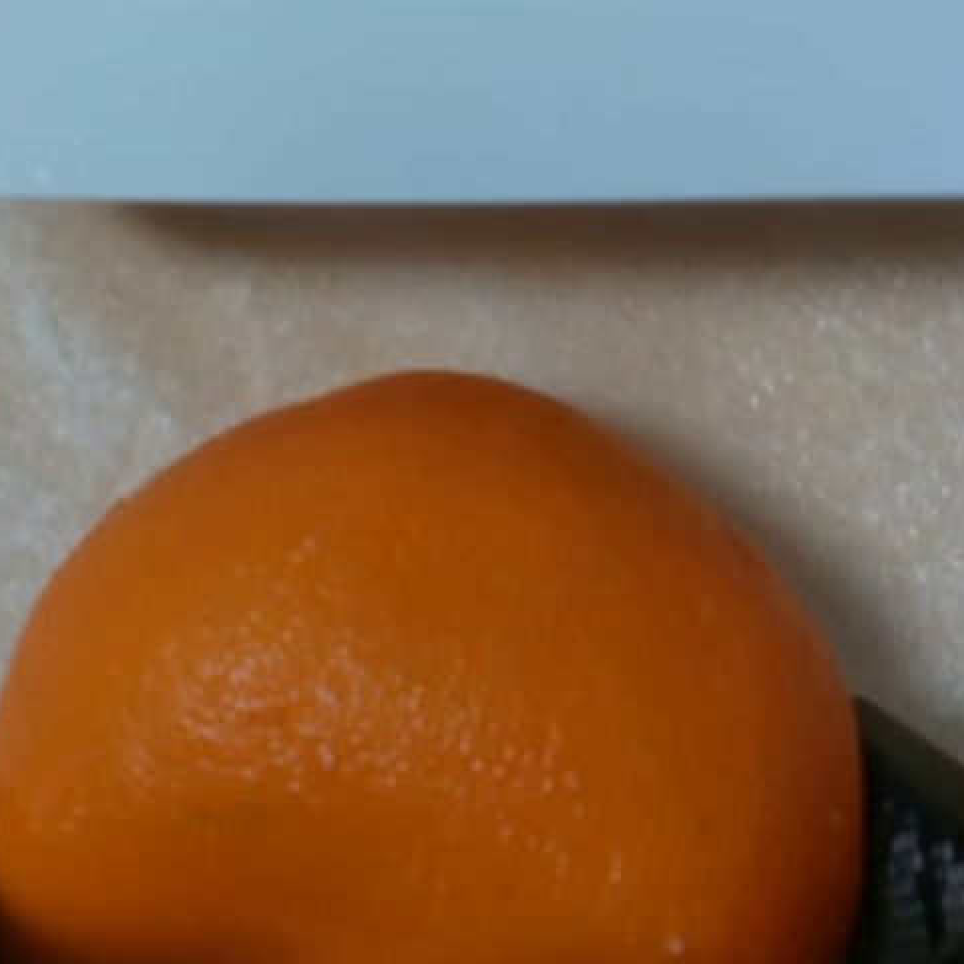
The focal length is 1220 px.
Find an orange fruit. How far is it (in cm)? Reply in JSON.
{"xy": [410, 681], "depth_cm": 7.9}
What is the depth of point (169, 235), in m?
0.129
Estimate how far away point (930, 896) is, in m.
0.088
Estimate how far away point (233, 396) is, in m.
0.135
